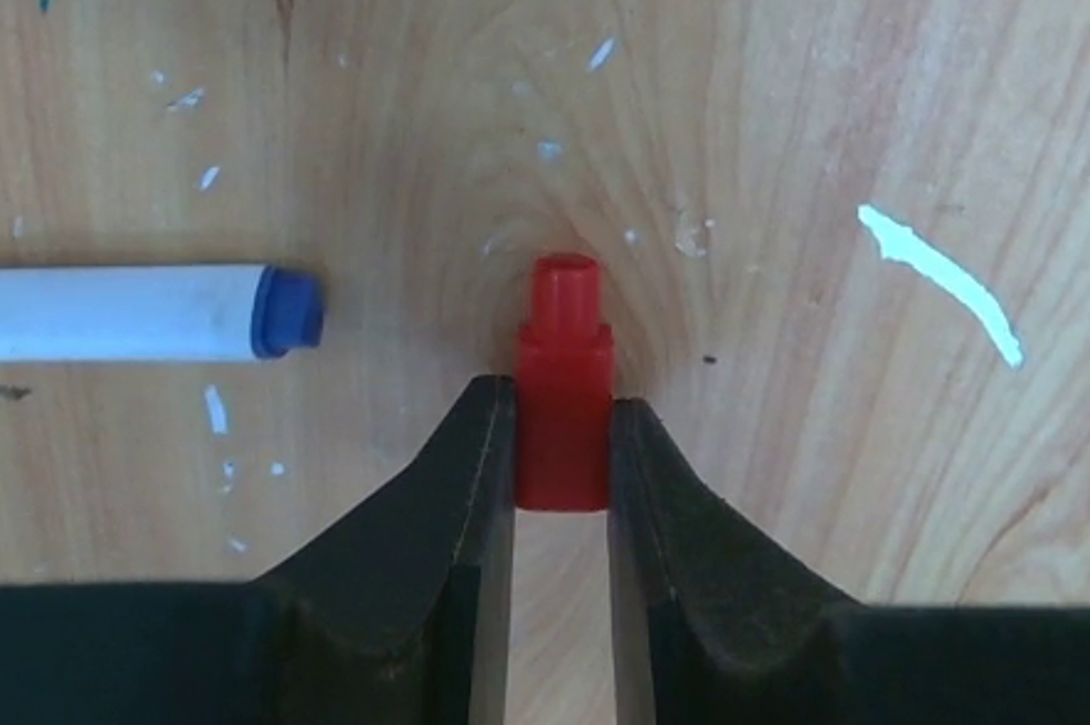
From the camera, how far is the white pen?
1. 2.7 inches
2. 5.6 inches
2.
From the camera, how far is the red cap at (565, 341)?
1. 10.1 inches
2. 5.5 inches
2.
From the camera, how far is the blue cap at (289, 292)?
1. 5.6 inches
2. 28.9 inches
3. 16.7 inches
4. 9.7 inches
1.
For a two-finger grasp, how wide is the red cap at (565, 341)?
0.5 inches
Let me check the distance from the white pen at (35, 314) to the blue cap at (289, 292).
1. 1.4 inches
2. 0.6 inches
1.
